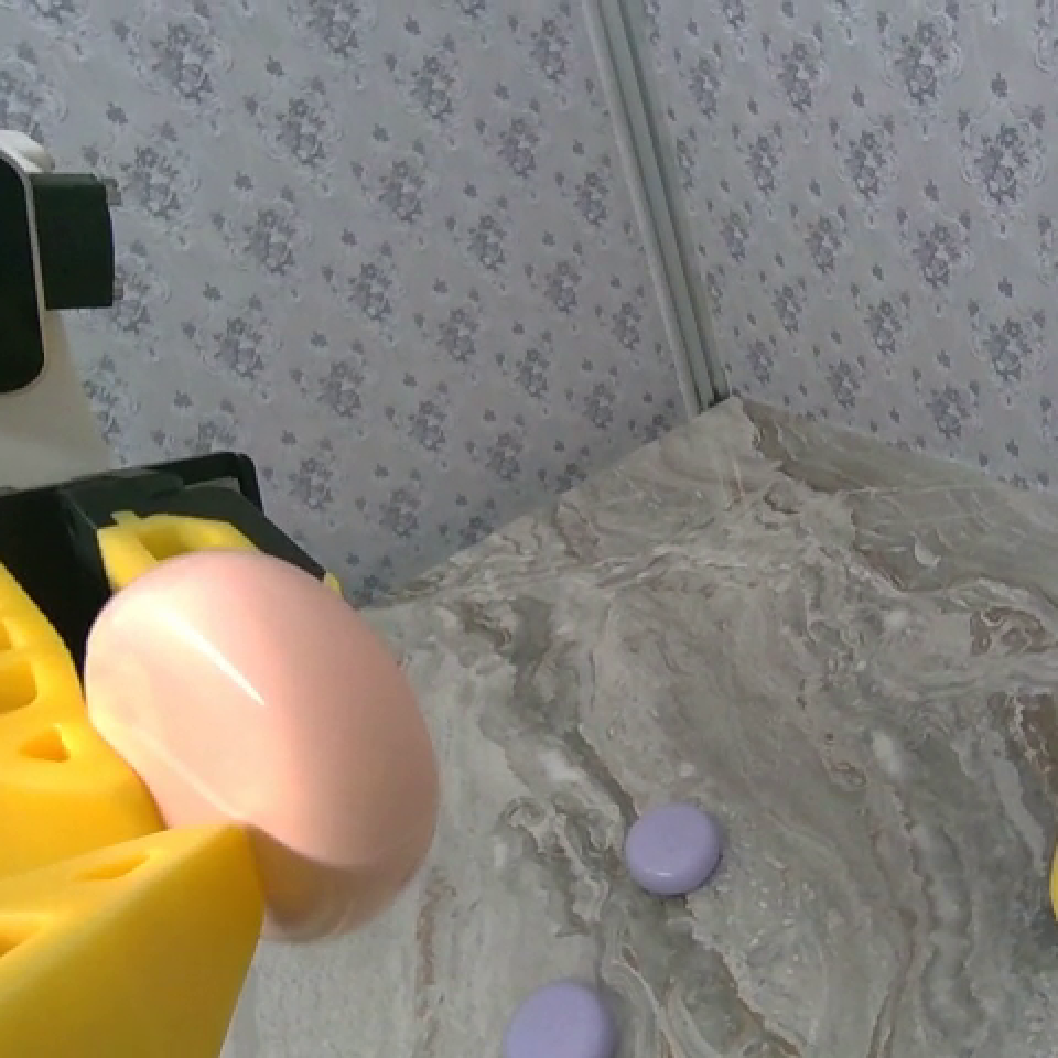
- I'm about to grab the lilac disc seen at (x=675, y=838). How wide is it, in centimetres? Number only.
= 4.9
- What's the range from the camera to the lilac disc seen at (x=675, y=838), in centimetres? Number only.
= 44.2
